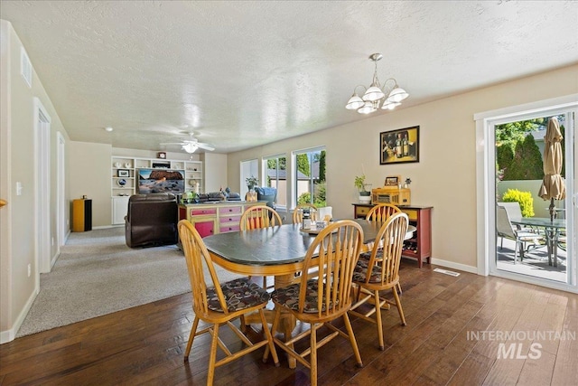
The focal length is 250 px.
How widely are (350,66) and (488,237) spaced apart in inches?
111

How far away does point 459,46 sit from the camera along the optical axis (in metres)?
2.29

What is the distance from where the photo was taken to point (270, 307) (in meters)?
2.43

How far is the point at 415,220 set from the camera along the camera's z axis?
3.69 m

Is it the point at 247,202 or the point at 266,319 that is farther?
the point at 247,202

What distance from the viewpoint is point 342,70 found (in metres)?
2.73

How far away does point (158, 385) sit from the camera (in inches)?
57.9

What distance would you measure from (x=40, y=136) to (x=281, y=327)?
3.96m

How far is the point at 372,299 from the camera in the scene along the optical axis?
7.79 ft

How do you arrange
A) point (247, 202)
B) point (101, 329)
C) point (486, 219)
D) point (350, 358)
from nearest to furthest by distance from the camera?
1. point (350, 358)
2. point (101, 329)
3. point (486, 219)
4. point (247, 202)

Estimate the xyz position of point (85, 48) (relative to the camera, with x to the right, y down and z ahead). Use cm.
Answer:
(-186, -132, 232)

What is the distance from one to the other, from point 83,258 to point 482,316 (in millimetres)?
5418

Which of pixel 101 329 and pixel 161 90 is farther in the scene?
pixel 161 90

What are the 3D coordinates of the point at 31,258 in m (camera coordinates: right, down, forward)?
(-2.55, 0.65, 2.51)

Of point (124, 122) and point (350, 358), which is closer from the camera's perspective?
point (350, 358)

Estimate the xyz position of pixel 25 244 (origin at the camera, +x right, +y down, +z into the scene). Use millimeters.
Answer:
(-2412, 472, 2324)

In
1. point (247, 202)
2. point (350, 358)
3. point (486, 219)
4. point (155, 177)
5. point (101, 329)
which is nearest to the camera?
point (350, 358)

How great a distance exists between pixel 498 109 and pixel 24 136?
16.7 feet

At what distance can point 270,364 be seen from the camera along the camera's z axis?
166 cm

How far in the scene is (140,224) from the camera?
185 inches

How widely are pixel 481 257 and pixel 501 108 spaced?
1.88m

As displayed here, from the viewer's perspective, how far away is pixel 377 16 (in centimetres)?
188

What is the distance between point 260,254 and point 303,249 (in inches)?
12.0
